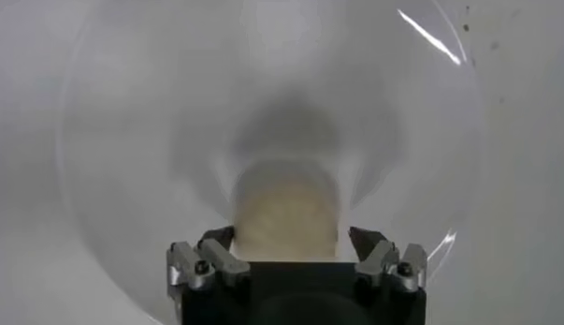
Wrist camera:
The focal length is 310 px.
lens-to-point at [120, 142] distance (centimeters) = 22.7
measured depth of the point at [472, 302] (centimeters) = 27.2
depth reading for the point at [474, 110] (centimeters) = 25.7
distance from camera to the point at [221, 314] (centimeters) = 12.7
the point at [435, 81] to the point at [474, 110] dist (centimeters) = 4.5
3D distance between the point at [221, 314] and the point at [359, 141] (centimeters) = 17.2
